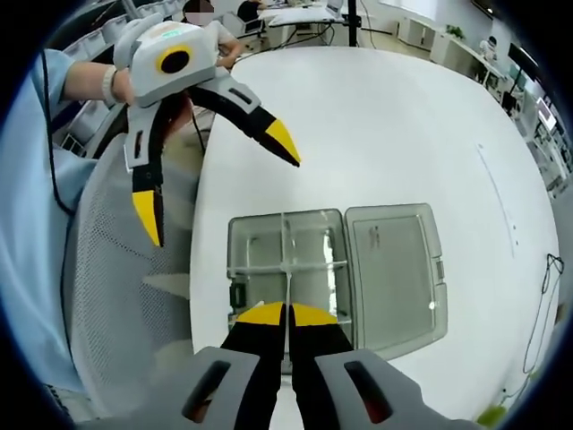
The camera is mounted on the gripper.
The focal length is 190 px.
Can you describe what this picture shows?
A gripper with yellow-tipped fingers reaches over an open, divided plastic box on a white table, while a person holds a second similar gripper at the upper left.
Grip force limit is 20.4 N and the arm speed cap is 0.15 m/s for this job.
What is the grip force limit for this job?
The grip force limit is 20.4 N.
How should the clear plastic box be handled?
Gently, without squeezing it hard.
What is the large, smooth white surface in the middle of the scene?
A tabletop.
Given the cross divider located at (309,265) and point (241,59), return the one farther from the camera.
Farther: point (241,59)
